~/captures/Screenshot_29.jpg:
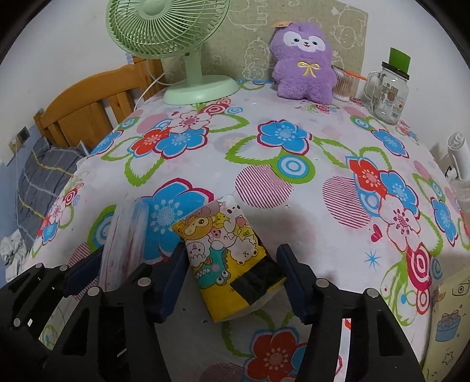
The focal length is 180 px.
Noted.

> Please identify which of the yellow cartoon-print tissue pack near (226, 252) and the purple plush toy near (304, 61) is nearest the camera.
The yellow cartoon-print tissue pack.
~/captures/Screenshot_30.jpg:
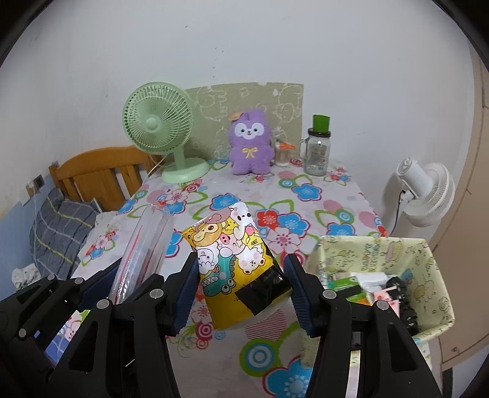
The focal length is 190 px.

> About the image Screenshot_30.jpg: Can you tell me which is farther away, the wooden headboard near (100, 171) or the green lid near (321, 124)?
The wooden headboard.
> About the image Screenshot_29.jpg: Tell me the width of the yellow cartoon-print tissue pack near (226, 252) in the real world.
4.6 cm.
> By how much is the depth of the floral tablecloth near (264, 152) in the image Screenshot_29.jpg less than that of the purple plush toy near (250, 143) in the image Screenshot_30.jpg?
34.5 cm.
